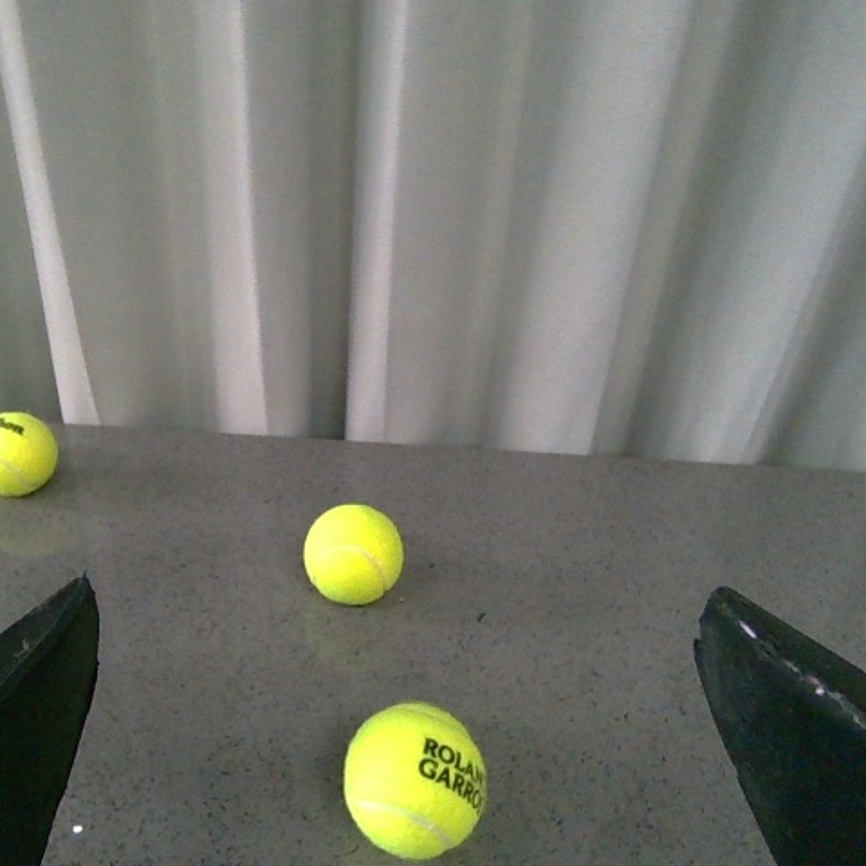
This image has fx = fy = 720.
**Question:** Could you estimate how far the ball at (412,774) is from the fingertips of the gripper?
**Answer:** About 252mm.

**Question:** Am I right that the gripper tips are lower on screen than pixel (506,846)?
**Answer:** No.

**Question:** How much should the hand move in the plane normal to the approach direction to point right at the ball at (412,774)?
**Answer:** 29mm right / 217mm down.

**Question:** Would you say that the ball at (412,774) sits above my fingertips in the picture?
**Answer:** No.

